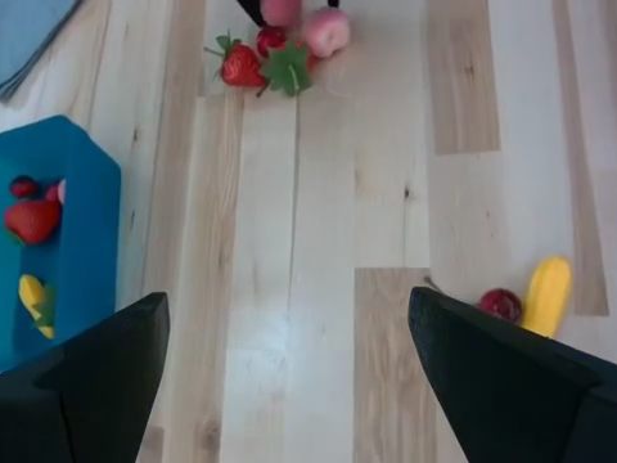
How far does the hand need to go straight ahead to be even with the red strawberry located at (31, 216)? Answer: ~9.5 in.
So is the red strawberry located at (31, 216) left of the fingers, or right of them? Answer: Left.
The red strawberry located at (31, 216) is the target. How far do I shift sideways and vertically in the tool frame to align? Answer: 7.7 in left, 2.0 in down.
